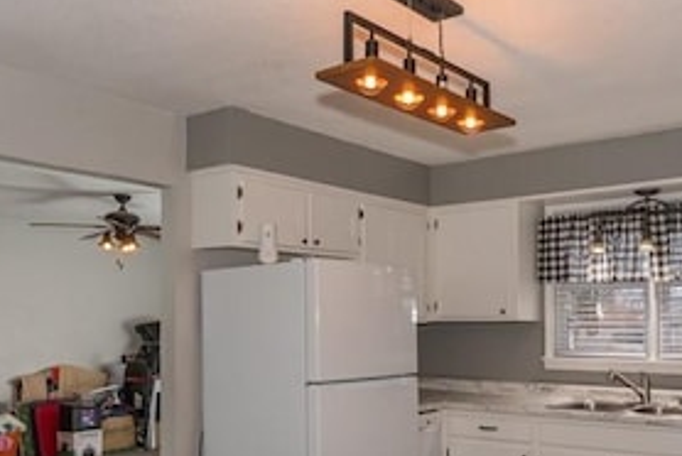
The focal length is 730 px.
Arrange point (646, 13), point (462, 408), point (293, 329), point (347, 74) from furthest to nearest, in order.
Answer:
point (462, 408)
point (293, 329)
point (646, 13)
point (347, 74)

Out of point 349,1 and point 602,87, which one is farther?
point 602,87

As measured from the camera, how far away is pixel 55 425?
22.4 feet

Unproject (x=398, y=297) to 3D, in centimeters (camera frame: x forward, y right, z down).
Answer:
(342, 28, 34)

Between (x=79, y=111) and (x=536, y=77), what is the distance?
75.0 inches

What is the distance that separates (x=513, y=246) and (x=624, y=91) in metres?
1.26

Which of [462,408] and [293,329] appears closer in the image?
[293,329]

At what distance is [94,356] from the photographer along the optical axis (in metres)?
7.87

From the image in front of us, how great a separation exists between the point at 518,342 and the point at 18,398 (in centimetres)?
506

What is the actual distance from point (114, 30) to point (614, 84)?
198cm

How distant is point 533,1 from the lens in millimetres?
2358

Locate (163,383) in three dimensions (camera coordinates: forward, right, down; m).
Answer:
(3.45, -0.83, 0.75)

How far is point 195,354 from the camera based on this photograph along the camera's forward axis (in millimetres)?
3459

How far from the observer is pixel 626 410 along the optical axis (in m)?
3.59

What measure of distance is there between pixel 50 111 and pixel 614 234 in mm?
2904

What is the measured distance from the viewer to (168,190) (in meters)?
3.59

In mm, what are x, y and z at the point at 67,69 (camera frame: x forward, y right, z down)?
(3096, -1058, -599)

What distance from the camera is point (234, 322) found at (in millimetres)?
3293

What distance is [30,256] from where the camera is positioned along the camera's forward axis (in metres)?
7.49

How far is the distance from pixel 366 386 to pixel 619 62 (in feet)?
5.54

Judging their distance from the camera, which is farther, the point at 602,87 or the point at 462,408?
the point at 462,408

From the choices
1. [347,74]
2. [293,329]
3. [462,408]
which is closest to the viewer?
[347,74]

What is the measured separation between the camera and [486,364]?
452 centimetres
